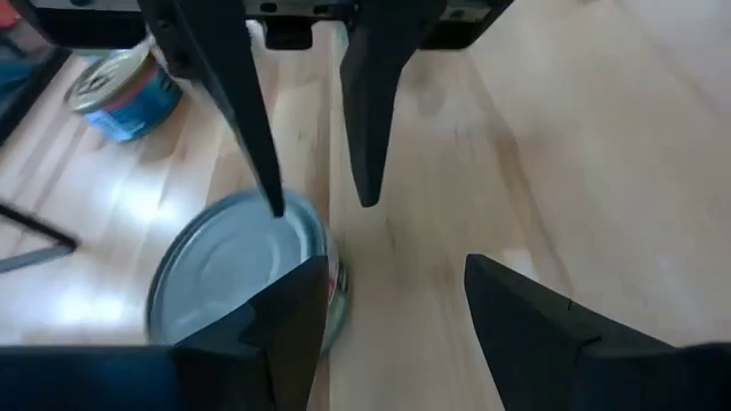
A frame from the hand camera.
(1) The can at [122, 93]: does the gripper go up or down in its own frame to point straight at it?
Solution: Up.
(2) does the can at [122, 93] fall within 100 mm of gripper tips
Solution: No.
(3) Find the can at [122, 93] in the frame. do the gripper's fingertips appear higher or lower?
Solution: Lower.
